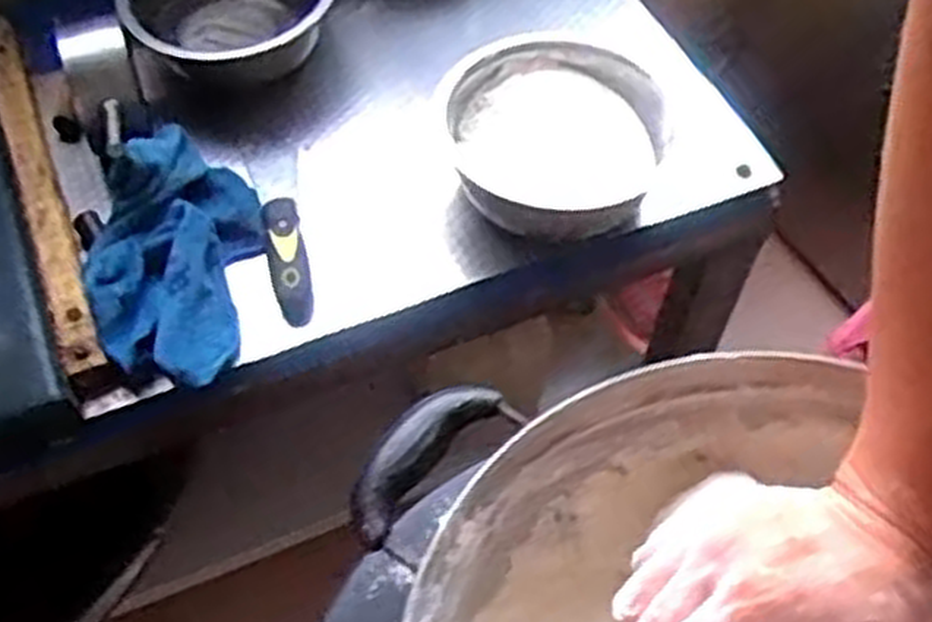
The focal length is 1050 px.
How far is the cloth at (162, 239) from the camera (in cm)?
76.8
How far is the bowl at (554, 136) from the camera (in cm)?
81.5
